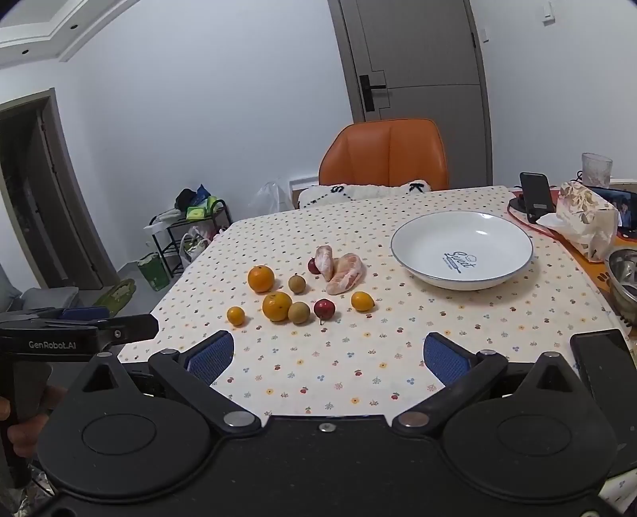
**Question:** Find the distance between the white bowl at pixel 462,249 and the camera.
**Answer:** 42.6 centimeters.

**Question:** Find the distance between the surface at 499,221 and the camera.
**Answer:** 41.2 centimeters.

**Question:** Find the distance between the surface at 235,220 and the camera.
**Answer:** 214.4 centimeters.

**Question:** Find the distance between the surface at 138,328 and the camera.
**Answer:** 17.8 centimeters.

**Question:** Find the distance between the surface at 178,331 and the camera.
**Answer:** 39.3 centimeters.

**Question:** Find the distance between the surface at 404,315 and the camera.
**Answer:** 34.0 centimeters.

